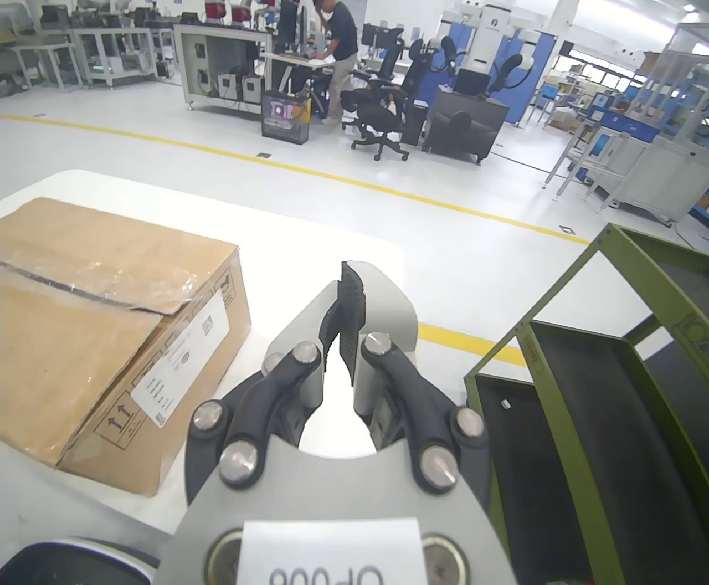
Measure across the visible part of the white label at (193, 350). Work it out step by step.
Physical span ≈ 12.6 cm
Opposite edges: (144, 412), (225, 312)
Apparent span = √((225 - 144)² + (412 - 312)²) = 129 px
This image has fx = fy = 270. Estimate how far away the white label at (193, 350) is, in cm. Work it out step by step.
Distance from the camera = focal length · physical span / apparent span = 270 · 12.6 / 129 = 26.4 cm
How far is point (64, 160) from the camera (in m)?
1.989
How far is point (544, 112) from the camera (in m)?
5.507
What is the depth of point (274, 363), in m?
0.085
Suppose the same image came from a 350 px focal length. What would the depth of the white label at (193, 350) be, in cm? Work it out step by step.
Distance from the camera = focal length · physical span / apparent span = 350 · 12.6 / 129 = 34.2 cm
